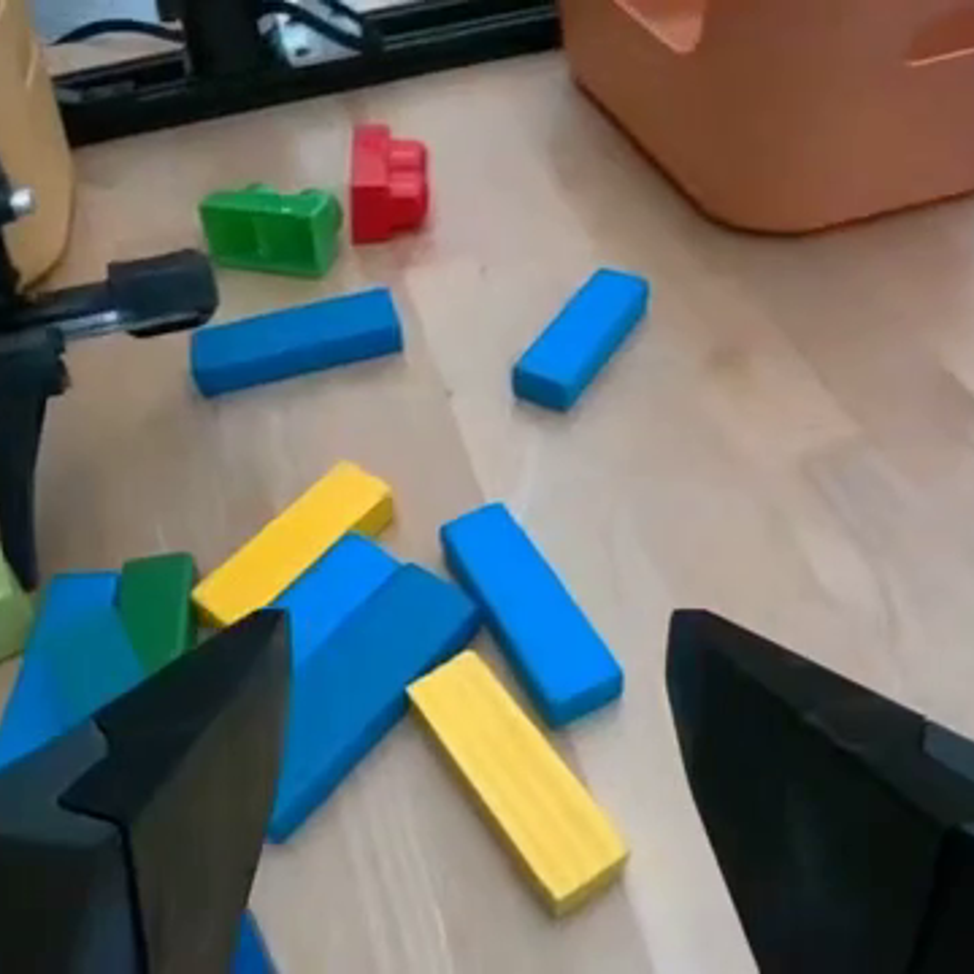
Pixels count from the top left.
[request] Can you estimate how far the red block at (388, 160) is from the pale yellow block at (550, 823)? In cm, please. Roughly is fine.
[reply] 33 centimeters
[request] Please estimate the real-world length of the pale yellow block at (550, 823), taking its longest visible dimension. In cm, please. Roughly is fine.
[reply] 7 centimeters
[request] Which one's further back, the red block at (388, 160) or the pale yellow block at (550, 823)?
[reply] the red block
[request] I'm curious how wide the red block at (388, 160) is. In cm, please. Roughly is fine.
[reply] 4 centimeters
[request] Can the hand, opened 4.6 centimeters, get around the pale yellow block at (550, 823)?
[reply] yes
